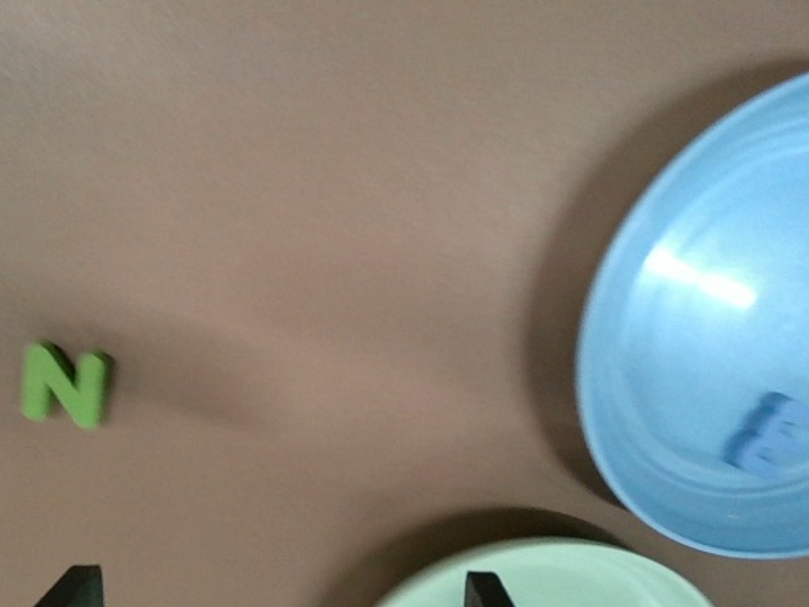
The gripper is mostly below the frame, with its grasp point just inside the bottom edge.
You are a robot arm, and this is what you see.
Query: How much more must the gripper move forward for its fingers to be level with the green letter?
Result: 8.2cm
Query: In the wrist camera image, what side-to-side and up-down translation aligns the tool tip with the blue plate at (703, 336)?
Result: Right 16.9cm; up 6.7cm
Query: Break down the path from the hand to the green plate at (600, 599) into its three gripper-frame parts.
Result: Right 14.3cm; down 5.9cm; forward 12.3cm
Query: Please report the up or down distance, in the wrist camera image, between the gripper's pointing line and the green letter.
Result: Up 5.1cm
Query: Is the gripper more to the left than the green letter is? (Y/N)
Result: N
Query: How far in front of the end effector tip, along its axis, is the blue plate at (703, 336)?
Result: 9.6cm
